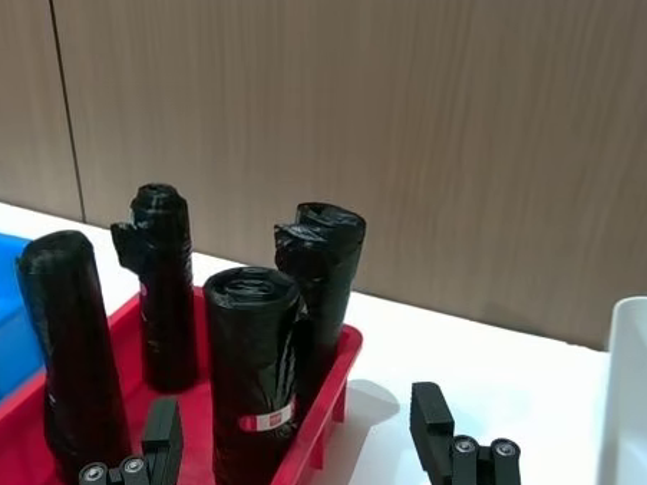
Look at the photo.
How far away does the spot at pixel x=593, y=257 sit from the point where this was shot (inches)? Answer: Roughly 19.5 inches
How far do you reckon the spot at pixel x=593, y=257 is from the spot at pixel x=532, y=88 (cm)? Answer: Roughly 15.4 centimetres
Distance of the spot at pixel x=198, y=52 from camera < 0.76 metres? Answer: Yes
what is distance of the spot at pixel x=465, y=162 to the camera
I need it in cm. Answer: Roughly 49.9 centimetres
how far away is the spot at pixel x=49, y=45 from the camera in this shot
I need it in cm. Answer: Roughly 60.6 centimetres
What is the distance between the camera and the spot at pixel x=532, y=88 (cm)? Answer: Roughly 45.5 centimetres
